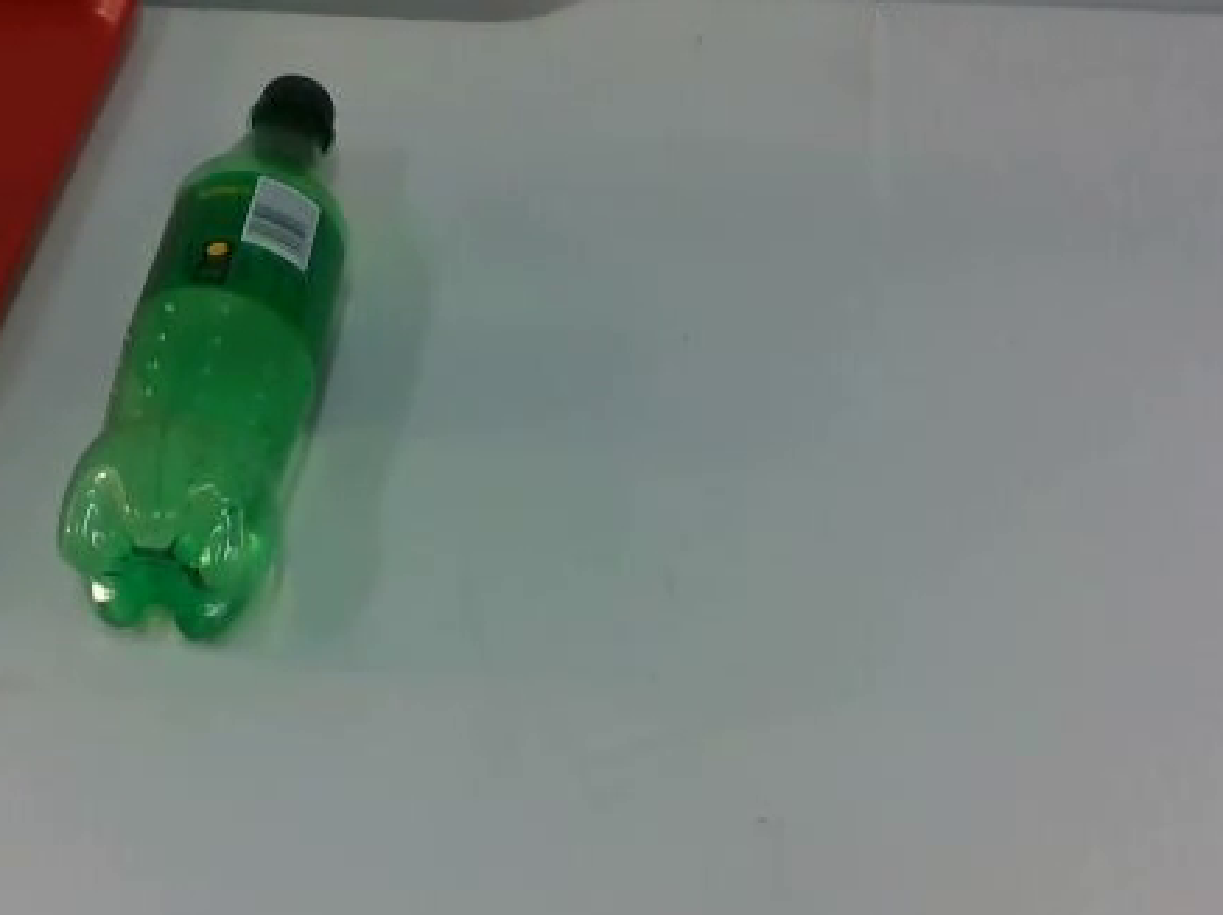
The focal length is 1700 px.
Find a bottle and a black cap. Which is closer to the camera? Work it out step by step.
Bottle: at (169, 519), depth ≈ 47.9 cm
Black cap: at (292, 102), depth ≈ 62.3 cm
Compare the depths: 47.9 < 62.3
Closer: bottle
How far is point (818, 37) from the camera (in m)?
0.70
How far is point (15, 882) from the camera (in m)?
0.46
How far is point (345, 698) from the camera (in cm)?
49.3
